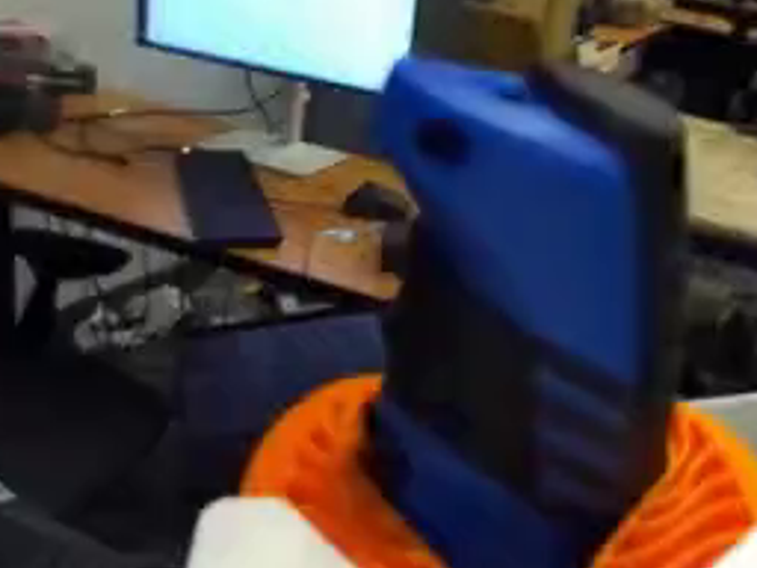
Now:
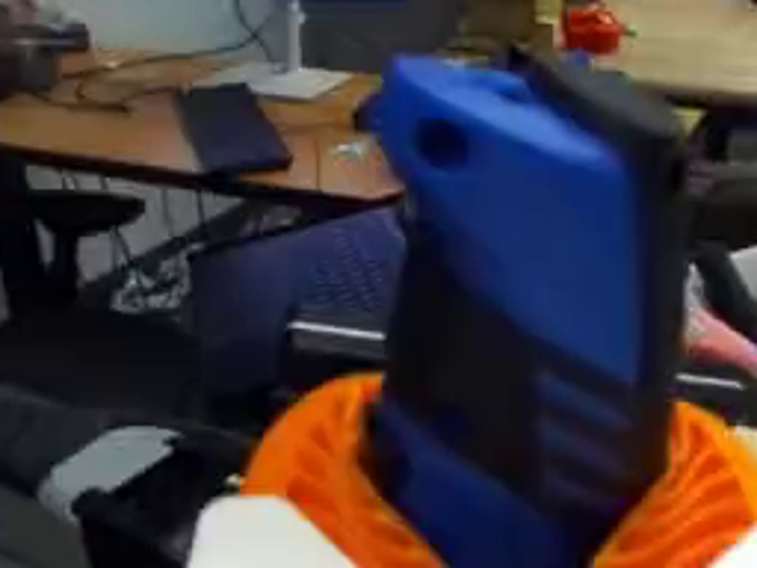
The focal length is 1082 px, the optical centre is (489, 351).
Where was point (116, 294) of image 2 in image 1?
[80, 325]
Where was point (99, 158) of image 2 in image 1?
[90, 209]
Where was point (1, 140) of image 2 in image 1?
out of view
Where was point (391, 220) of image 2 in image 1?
[376, 326]
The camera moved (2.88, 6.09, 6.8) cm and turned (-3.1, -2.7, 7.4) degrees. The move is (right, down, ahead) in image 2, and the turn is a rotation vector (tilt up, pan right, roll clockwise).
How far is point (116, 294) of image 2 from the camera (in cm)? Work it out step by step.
Match in image 1: (80, 325)
Lens distortion: small
Corrected for the turn = (80, 325) rotated by (3.1, 2.7, -7.4) degrees = (133, 316)
Shift in y = 316 - 294 = 22 px
Pixels from centre = 316 - 351 = -35 px
Depth = (focal length · move down - pixels from centre · move ahead) / shift = (1082 · 6.09 - (-35) · 6.8) / 22 = (6589.38 - (-238)) / 22 = 6827.38 / 22 = 310.3 cm
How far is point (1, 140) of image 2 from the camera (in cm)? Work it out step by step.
Match in image 1: out of view, so can't triangulate
Depth ≈ 179.3 cm
